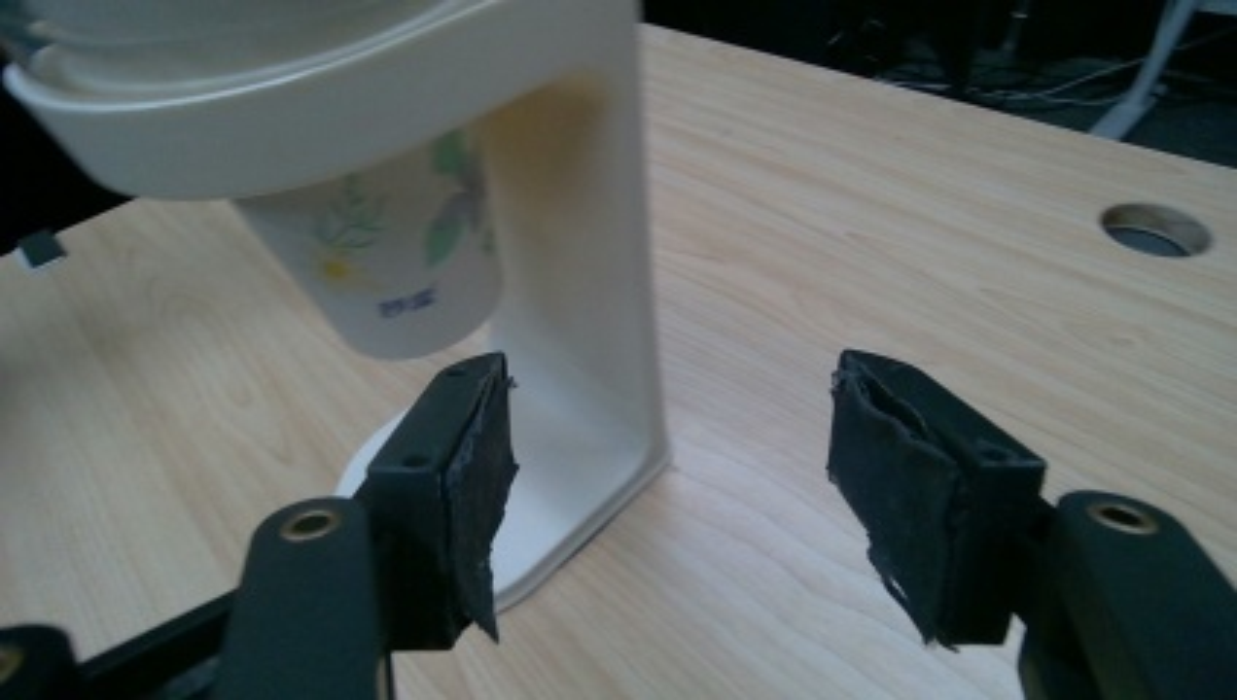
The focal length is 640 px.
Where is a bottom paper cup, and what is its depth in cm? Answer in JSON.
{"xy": [395, 255], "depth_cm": 15.4}
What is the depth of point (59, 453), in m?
0.296
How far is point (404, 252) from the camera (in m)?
0.154
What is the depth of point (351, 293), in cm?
16.0
